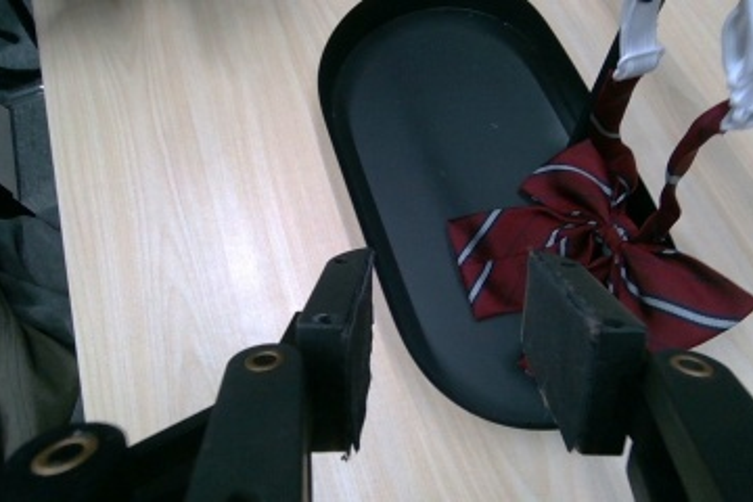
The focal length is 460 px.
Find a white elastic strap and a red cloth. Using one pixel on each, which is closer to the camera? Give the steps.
White elastic strap: pixel (641, 51), depth ≈ 15.5 cm
Red cloth: pixel (687, 302), depth ≈ 21.1 cm
Depths: 15.5 < 21.1
Answer: white elastic strap
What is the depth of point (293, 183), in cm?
30.9
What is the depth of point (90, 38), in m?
0.365
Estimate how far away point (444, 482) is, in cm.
24.6
